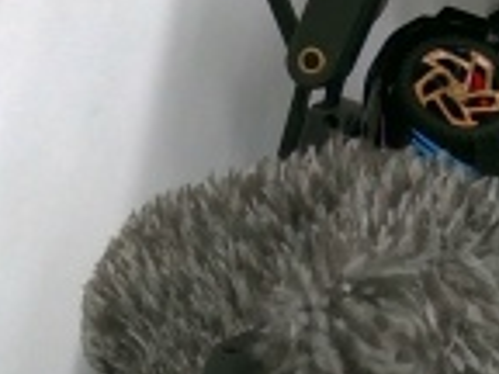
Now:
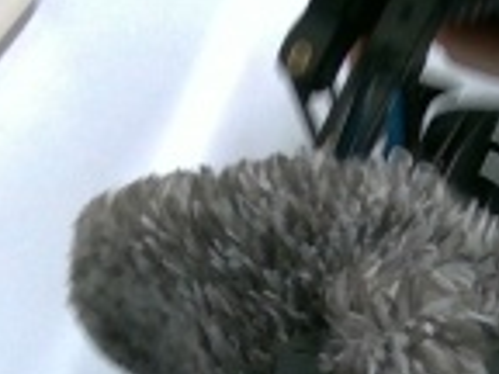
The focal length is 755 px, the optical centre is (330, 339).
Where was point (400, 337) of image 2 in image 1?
moved
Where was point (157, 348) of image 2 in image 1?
moved
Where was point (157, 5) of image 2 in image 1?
out of view
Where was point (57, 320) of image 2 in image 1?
out of view
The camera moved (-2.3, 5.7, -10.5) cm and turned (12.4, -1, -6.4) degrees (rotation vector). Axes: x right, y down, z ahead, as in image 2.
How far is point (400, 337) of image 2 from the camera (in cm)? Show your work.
Match in image 1: it moved, so can't triangulate
Depth ≈ 8.8 cm
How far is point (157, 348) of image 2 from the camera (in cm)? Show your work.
Match in image 1: it moved, so can't triangulate
Depth ≈ 11.4 cm
